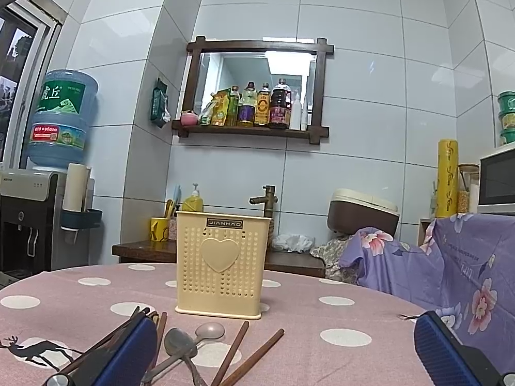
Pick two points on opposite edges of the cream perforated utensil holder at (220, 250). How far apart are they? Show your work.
Actual size ≈ 13.2 cm
Opposite edges: (177, 262), (263, 269)
Apparent size = √((263 - 177)² + (269 - 262)²) = 86 px
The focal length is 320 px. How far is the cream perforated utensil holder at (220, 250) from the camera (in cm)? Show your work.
Depth = focal length · actual size / apparent size = 320 · 13.2 / 86 = 49.1 cm
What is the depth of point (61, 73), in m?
0.902
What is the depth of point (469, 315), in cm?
82.6
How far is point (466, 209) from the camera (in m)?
1.211
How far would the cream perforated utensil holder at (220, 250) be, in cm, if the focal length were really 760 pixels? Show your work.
Depth = focal length · actual size / apparent size = 760 · 13.2 / 86 = 116.7 cm
